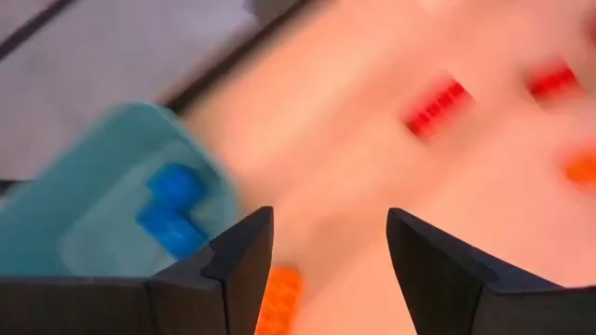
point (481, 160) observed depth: 12.1 inches
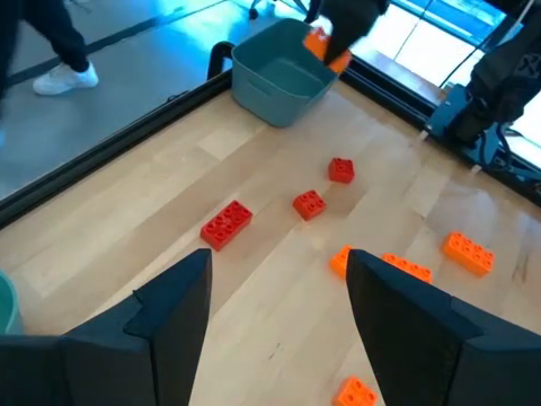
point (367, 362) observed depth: 16.3 inches
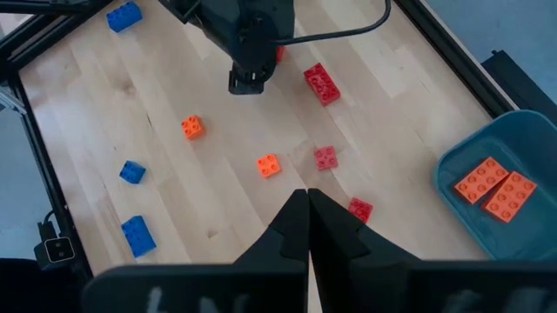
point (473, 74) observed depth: 16.5 inches
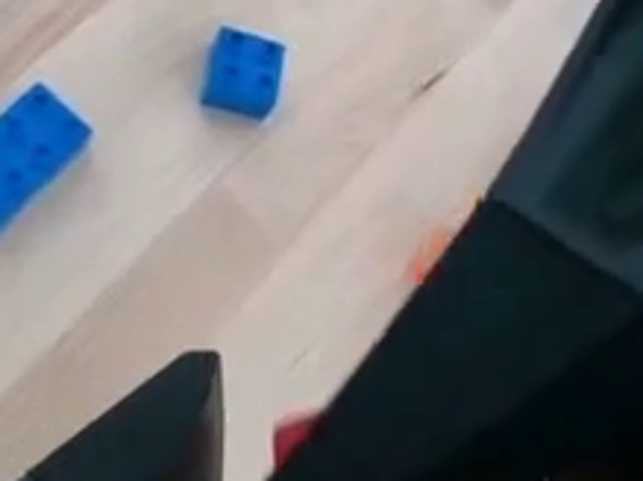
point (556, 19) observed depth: 20.9 inches
